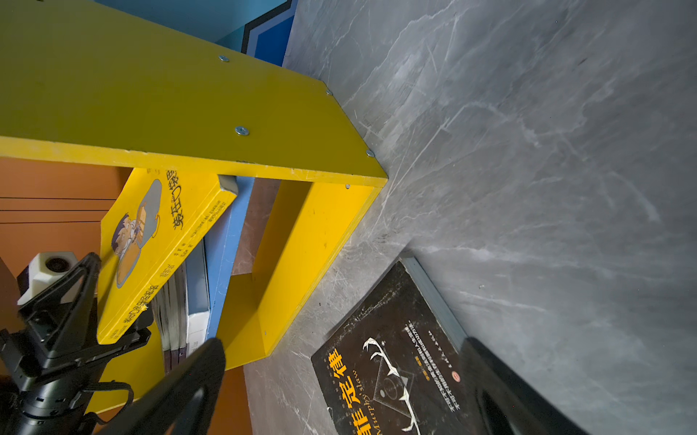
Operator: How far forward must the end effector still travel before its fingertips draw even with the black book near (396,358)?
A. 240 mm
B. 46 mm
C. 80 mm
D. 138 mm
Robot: C.
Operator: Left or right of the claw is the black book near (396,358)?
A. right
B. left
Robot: A.
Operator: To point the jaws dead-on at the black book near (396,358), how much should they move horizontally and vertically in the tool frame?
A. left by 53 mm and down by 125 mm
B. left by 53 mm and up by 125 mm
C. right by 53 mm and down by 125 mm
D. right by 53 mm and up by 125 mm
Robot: C.
